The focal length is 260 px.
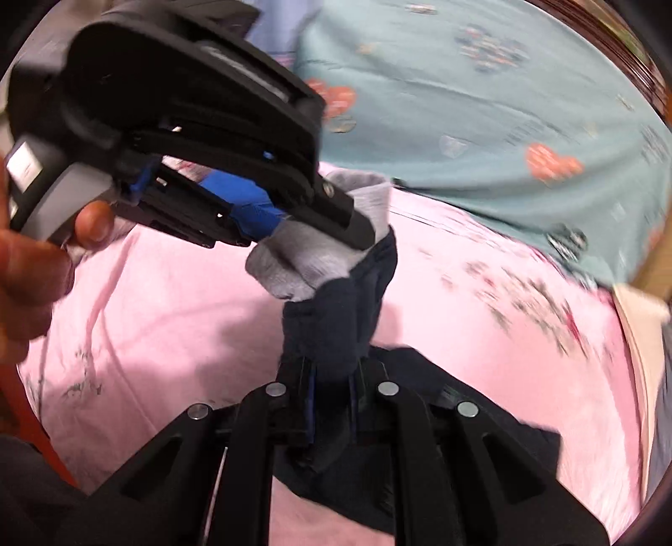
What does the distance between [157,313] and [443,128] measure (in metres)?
0.664

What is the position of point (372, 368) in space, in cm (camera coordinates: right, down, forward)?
(1.5, 3.6, 9.5)

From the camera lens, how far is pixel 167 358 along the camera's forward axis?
23.9 cm

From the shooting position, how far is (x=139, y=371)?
21.4 centimetres

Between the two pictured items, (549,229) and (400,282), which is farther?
(549,229)

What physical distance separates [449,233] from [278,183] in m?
0.531

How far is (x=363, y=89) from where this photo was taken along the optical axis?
50.9cm

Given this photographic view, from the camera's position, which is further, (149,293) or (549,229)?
(549,229)

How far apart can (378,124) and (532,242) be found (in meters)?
0.497

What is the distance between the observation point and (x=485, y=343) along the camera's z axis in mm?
323

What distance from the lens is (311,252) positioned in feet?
0.353

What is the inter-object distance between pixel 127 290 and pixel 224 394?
236 mm

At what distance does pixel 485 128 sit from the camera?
1.477ft

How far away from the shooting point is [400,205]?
57.8cm

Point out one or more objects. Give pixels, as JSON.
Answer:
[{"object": "grey band", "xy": [302, 260]}, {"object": "dark navy cloth", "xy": [340, 311]}]

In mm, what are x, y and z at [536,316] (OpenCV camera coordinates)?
(388, 78, 378)

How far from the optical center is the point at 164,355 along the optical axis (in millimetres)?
241

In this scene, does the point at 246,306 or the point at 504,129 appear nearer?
the point at 246,306
